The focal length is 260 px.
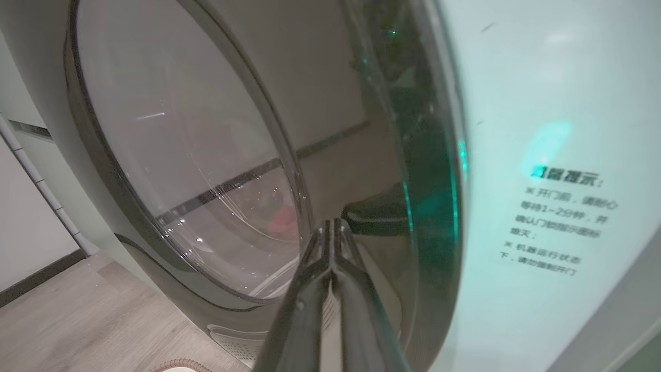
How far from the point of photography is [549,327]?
11.0 centimetres

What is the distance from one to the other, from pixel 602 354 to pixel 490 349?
49 millimetres

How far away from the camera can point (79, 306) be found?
2.372ft

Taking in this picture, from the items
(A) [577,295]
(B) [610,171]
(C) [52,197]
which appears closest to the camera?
(B) [610,171]

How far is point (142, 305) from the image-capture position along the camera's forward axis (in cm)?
71.3

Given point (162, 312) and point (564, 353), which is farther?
point (162, 312)

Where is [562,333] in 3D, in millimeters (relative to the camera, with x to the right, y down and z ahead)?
(104, 65, 108)

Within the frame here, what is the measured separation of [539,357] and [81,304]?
3.570ft

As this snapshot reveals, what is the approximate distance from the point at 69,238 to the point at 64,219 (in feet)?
0.256

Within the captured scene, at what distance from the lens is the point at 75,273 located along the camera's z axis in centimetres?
85.2

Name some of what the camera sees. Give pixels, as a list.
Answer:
- door (195, 155)

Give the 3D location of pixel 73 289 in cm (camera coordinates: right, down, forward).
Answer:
(-84.6, 33.3, 78.6)

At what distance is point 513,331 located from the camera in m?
0.120

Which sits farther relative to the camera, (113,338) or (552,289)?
(113,338)

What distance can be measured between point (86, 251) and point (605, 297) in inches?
53.00

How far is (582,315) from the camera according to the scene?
101mm

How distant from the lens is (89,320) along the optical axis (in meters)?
0.677

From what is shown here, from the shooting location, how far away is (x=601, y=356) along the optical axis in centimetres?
11.2
